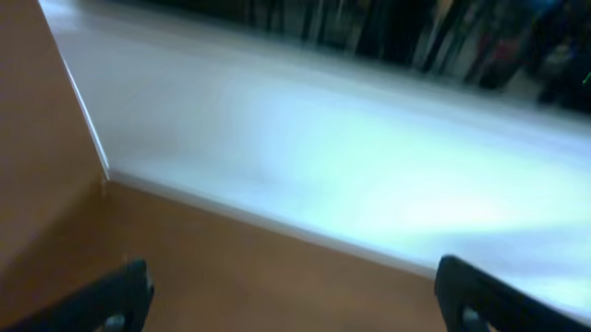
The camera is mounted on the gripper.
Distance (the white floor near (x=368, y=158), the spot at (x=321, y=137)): 8.6 cm
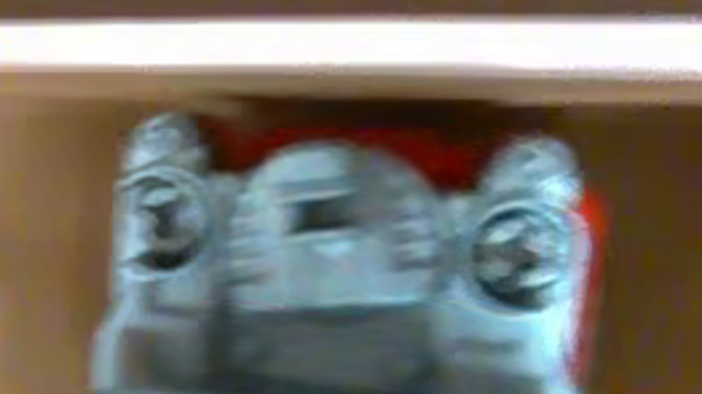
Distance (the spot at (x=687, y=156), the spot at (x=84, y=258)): 10.5 cm
